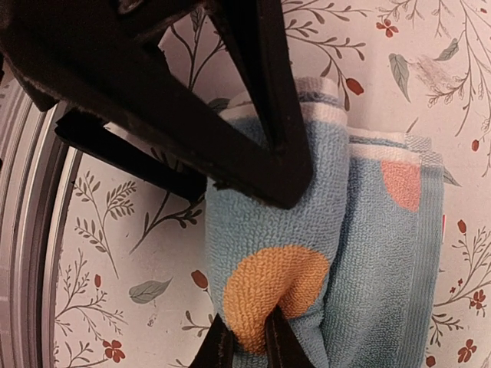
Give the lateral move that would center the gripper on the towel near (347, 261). 1.7 in to the right.
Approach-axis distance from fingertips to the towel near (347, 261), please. 0.7 in.
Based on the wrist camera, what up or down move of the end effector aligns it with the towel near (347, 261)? 0.4 in up.
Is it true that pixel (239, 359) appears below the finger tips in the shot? Yes.
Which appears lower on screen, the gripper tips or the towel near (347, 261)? The gripper tips.
